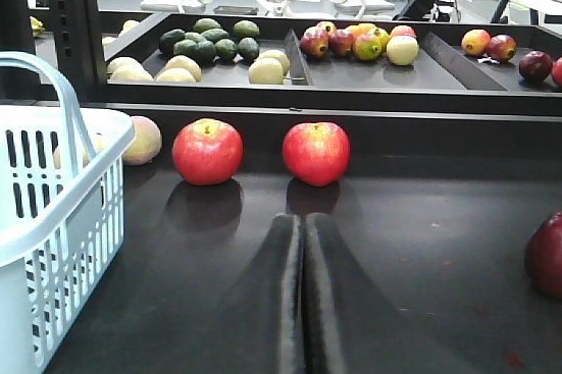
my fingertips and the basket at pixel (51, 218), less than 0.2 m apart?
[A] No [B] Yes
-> A
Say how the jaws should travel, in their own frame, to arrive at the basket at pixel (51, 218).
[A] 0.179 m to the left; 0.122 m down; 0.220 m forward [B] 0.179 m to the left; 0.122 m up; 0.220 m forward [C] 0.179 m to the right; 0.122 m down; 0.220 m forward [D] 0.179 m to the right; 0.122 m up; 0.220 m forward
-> A
